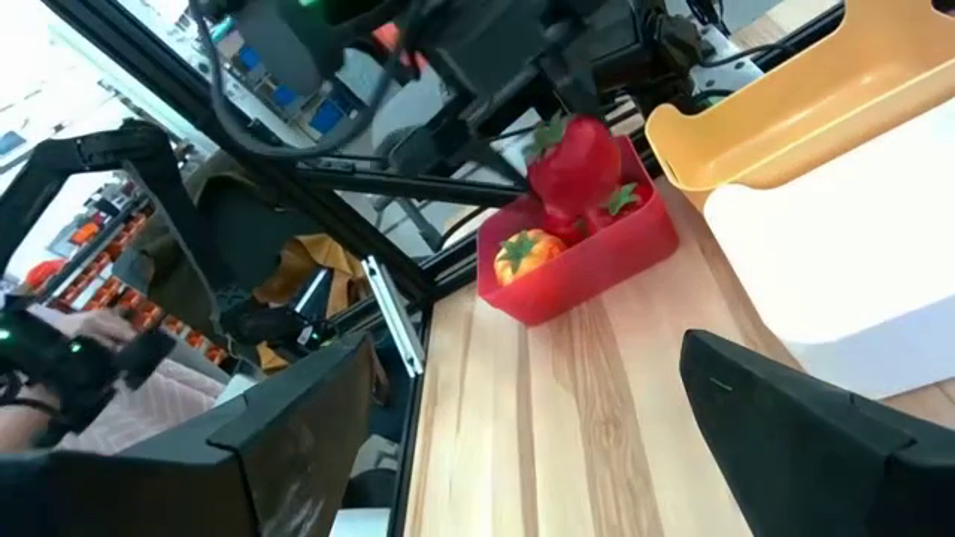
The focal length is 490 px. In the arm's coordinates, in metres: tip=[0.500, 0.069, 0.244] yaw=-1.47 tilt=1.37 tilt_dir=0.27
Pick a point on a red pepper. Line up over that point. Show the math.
Red pepper: at (575, 151)
Going straight down, the gripper lands: below the picture
Error right in the picture ~ 0.010 m
Error up in the picture ~ 0.232 m
Picture right, in the arm's axes = (cos(yaw), sin(yaw)) = (cos(-1.47), sin(-1.47)) = (0.101, -0.995)
Picture up, in the arm's axes = (-sin(yaw), cos(yaw)) = (0.995, 0.101)
Move = error right * picture right + error up * picture up = 0.010 * (0.101, -0.995) + 0.232 * (0.995, 0.101) = (0.232, 0.013) m
Goal = tip + move = (0.500, 0.069) + (0.232, 0.013) = (0.732, 0.082) m
Distance to move = sqrt(0.232**2 + 0.013**2) = 0.232 m
Lined up before moving (within 0.02 m)? 0.232 >= 0.02, so no
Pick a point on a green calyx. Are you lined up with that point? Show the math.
Green calyx: at (518, 246)
Going straight down, the gripper lands: below the picture
Error right in the picture ~ -0.093 m
Error up in the picture ~ 0.319 m
Picture right, in the arm's axes = (cos(yaw), sin(yaw)) = (cos(-1.47), sin(-1.47)) = (0.101, -0.995)
Picture up, in the arm's axes = (-sin(yaw), cos(yaw)) = (0.995, 0.101)
Move = error right * picture right + error up * picture up = -0.093 * (0.101, -0.995) + 0.319 * (0.995, 0.101) = (0.308, 0.125) m
Goal = tip + move = (0.500, 0.069) + (0.308, 0.125) = (0.808, 0.194) m
Distance to move = sqrt(0.308**2 + 0.125**2) = 0.332 m
Lined up (within 0.02 m)? 0.332 >= 0.02, so no
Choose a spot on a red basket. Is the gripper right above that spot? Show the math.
Red basket: at (631, 245)
Going straight down, the gripper lands: below the picture
Error right in the picture ~ 0.000 m
Error up in the picture ~ 0.273 m
Picture right, in the arm's axes = (cos(yaw), sin(yaw)) = (cos(-1.47), sin(-1.47)) = (0.101, -0.995)
Picture up, in the arm's axes = (-sin(yaw), cos(yaw)) = (0.995, 0.101)
Move = error right * picture right + error up * picture up = 0.000 * (0.101, -0.995) + 0.273 * (0.995, 0.101) = (0.272, 0.028) m
Goal = tip + move = (0.500, 0.069) + (0.272, 0.028) = (0.772, 0.097) m
Distance to move = sqrt(0.272**2 + 0.028**2) = 0.273 m
Lined up (within 0.02 m)? 0.273 >= 0.02, so no
